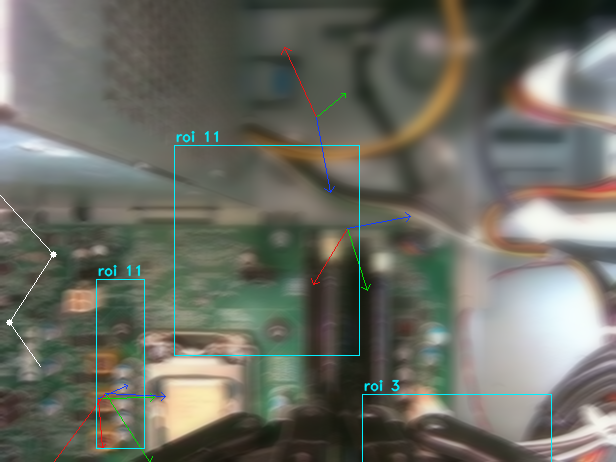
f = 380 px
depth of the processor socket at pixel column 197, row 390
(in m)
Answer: 0.18
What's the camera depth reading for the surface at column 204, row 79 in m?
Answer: 0.11
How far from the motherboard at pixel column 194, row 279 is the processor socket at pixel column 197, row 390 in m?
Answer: 0.05
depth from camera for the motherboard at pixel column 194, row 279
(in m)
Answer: 0.18
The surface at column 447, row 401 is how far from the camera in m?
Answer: 0.18
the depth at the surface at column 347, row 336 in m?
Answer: 0.16
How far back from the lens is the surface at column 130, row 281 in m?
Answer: 0.18
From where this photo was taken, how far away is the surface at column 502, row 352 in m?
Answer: 0.19
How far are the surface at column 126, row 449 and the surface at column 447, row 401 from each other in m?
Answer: 0.15
